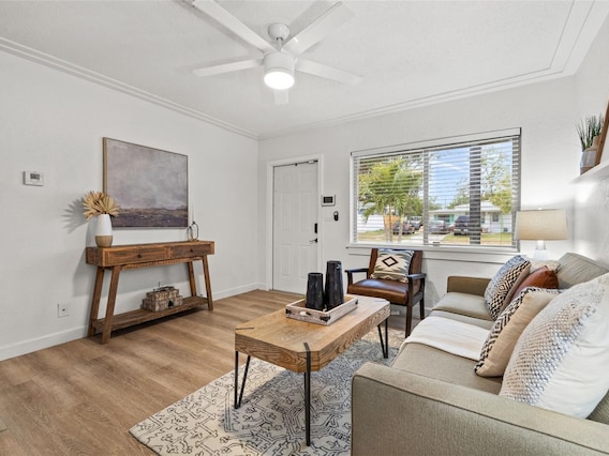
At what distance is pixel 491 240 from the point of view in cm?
308

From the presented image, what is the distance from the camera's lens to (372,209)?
12.6 ft

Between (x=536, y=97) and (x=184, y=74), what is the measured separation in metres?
3.44

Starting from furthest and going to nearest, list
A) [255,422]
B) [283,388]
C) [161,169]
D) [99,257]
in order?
[161,169]
[99,257]
[283,388]
[255,422]

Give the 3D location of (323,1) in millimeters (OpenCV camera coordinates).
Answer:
(125, -1455, 1894)

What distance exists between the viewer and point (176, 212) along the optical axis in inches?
146

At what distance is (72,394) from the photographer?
1.95 meters

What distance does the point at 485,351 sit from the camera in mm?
1210

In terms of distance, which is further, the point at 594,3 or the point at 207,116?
the point at 207,116

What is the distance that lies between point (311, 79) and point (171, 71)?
133 cm

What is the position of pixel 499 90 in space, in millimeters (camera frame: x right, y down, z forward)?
(2019, -1428, 2988)

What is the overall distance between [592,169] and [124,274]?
4.01 meters

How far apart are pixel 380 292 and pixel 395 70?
6.80 feet

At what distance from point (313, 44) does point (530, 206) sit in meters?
2.55

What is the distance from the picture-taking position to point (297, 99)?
11.1 feet

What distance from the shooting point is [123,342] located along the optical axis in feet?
9.14

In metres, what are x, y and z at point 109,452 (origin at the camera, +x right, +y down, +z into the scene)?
(-0.93, 1.08, 1.46)

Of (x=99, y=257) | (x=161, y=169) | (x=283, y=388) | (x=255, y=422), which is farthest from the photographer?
(x=161, y=169)

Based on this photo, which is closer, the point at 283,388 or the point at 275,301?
the point at 283,388

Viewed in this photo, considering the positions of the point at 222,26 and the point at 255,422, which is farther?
the point at 222,26

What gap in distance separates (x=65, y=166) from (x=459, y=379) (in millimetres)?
3501

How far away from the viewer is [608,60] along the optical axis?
1905mm

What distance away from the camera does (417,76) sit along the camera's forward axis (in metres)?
2.81
